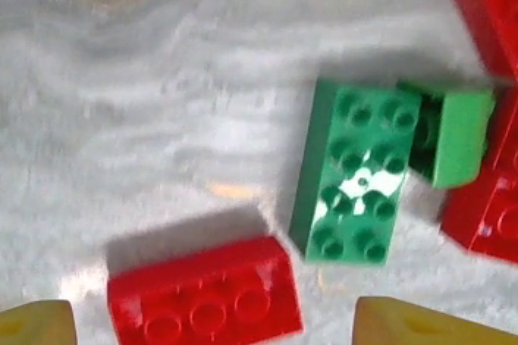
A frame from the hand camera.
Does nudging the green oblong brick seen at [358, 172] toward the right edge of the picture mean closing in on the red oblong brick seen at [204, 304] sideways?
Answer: no
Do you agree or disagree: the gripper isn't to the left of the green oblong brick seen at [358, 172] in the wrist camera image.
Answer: disagree
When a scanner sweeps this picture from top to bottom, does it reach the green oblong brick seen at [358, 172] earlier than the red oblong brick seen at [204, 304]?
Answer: yes
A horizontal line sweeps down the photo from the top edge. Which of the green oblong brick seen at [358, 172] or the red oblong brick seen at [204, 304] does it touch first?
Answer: the green oblong brick
